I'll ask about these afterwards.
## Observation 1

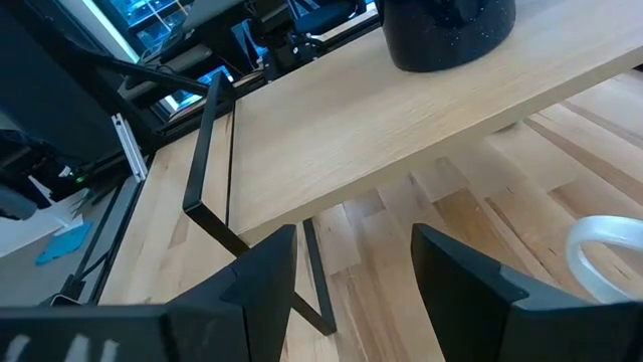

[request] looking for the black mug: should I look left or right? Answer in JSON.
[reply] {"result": "right"}
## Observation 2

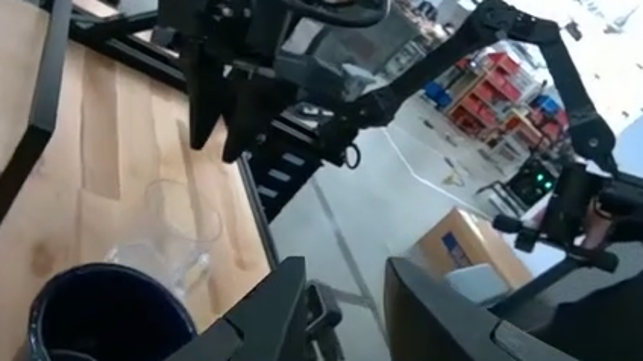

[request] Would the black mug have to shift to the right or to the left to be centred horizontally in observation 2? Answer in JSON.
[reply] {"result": "right"}
